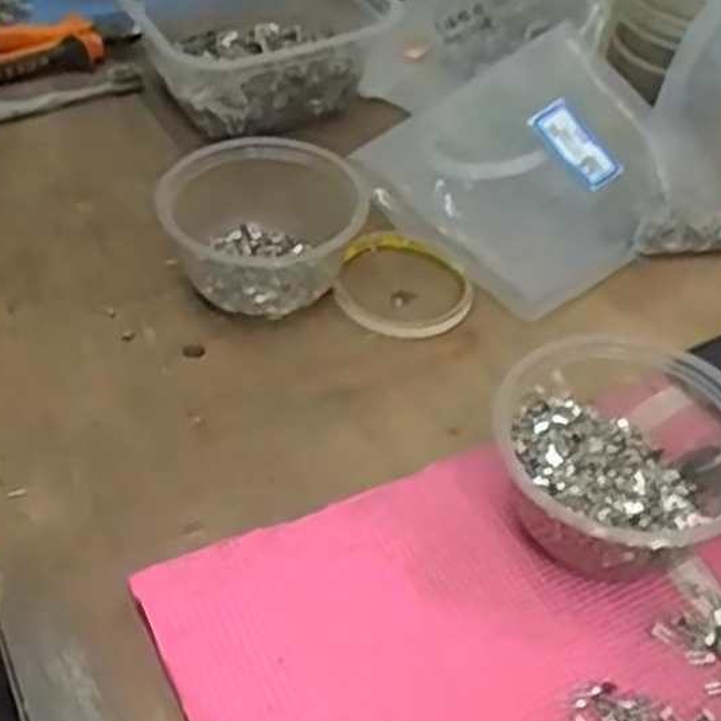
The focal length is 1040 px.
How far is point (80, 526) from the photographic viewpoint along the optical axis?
1.603 ft

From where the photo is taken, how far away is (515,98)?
73.9 centimetres

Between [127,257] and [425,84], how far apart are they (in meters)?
0.33

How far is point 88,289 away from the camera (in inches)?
23.89

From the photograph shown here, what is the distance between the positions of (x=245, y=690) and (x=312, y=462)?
124 millimetres

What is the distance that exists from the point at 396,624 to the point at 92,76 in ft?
1.57

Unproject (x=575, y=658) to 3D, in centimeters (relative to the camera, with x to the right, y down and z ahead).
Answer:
(9.0, 12.5, 44.5)

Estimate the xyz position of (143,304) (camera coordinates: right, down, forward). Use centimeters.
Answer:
(-12.5, -3.2, 59.6)

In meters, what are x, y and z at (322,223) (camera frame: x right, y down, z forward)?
(-0.023, -0.082, 0.626)

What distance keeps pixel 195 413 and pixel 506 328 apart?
0.608ft

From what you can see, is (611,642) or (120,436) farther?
(120,436)

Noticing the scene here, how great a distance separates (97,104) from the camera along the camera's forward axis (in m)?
0.74

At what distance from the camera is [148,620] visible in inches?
17.46

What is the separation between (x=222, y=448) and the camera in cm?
52.0

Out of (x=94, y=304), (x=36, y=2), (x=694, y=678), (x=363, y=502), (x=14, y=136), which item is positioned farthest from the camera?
(x=36, y=2)

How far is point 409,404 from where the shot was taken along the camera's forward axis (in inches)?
21.65

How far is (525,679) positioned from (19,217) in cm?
41.0

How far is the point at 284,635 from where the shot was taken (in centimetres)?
44.1

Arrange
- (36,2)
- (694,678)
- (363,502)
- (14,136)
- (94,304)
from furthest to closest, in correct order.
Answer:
(36,2)
(14,136)
(94,304)
(363,502)
(694,678)

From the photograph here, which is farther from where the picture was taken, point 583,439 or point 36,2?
point 36,2

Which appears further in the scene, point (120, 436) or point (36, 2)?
point (36, 2)

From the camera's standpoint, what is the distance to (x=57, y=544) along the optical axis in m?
0.48

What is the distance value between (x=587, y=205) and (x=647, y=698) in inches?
13.22
